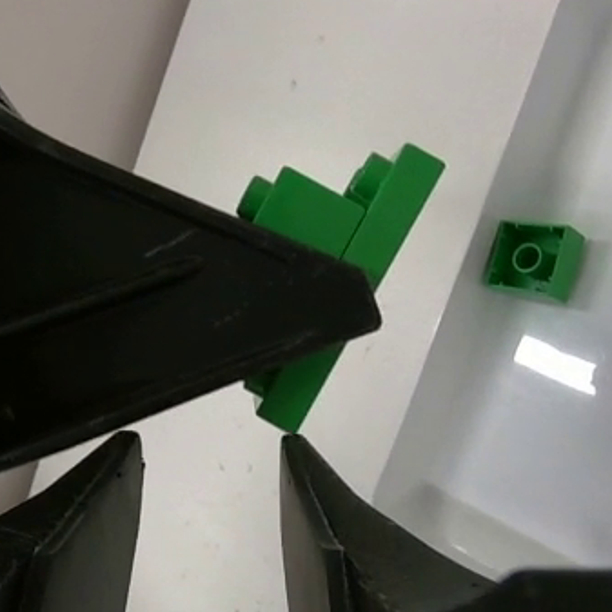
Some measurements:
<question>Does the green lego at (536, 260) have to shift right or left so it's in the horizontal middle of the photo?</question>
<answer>left</answer>
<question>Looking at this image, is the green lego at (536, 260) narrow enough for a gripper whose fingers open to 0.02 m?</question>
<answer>no</answer>
